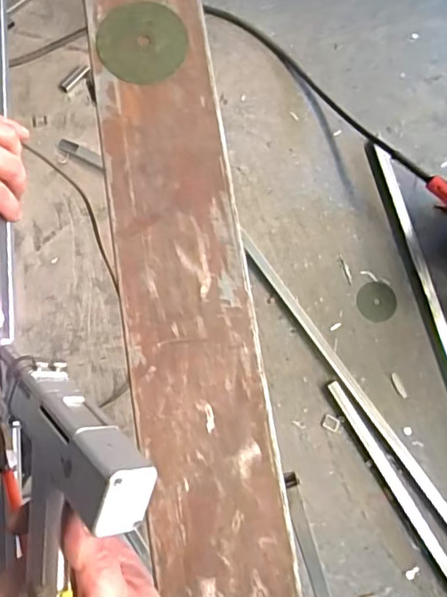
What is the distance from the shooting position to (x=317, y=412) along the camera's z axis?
4.245 feet

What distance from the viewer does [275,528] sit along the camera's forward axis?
601 mm

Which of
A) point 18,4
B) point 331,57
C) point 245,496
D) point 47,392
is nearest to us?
point 47,392

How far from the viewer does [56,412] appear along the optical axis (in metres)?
0.34

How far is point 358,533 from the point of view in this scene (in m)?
1.27

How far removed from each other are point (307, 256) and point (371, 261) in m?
0.15

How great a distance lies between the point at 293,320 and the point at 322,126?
49.2 cm

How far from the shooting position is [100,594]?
0.32 metres

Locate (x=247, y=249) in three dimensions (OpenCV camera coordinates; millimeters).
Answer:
(57, -118, 1295)

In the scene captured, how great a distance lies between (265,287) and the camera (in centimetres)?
130.1

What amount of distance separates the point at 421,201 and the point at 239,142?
468 mm

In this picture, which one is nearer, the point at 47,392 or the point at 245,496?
the point at 47,392

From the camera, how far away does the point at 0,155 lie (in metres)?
0.44

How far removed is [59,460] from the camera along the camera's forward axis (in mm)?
328

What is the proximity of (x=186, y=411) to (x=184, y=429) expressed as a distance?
18 mm

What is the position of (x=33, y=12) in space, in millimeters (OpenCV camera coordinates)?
(-475, -715, 1266)

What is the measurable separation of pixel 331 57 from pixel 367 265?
547 millimetres

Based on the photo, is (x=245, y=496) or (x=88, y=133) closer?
(x=245, y=496)

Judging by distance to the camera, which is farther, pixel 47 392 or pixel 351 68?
pixel 351 68

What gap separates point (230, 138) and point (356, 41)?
435mm

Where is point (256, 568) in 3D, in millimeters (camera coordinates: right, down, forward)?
(32, 272, 593)

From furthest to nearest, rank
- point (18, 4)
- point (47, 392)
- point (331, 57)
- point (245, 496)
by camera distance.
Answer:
1. point (331, 57)
2. point (18, 4)
3. point (245, 496)
4. point (47, 392)

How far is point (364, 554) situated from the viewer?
4.187 feet
